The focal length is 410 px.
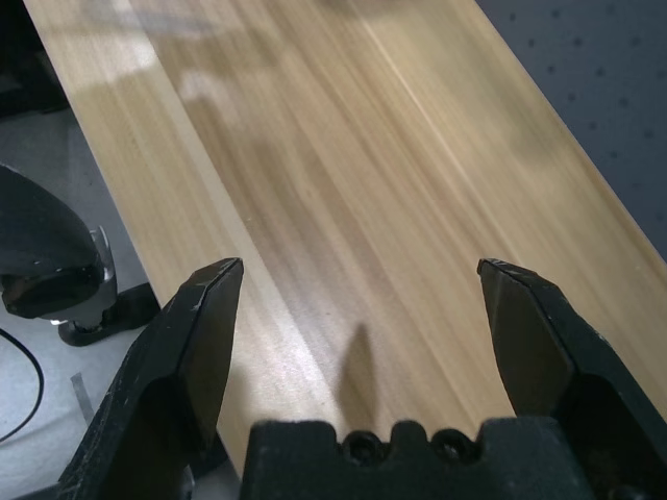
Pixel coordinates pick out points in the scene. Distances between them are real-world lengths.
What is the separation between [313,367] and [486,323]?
0.098m

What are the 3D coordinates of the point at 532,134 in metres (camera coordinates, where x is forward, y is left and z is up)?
(0.278, -0.137, 0.077)

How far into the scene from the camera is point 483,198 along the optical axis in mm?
252

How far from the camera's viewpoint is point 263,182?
0.736 ft

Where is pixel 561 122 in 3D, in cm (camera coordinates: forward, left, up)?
(28.8, -16.2, 8.8)

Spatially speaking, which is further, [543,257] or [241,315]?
[543,257]

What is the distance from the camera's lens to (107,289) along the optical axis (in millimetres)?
511

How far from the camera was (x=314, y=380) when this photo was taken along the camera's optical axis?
196 mm

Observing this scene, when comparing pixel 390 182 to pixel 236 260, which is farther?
pixel 390 182

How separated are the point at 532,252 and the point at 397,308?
0.094 metres

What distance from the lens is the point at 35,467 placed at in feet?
2.002

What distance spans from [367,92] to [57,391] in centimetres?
70.0

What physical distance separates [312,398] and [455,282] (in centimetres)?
10.0

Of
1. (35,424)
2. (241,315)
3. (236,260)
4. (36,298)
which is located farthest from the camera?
(35,424)

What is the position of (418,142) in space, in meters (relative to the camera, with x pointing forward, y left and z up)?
(0.257, -0.056, 0.066)

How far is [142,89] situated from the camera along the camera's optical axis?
22.6 centimetres

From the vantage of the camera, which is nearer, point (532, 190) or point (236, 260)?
point (236, 260)

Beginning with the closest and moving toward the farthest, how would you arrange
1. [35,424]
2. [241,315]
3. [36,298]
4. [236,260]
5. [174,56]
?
[236,260] → [241,315] → [174,56] → [36,298] → [35,424]

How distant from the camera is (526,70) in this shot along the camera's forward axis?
296mm

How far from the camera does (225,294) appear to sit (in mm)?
112

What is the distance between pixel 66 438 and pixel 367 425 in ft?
2.108

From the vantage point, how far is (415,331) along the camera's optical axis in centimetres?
21.5

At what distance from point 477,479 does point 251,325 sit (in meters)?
0.154
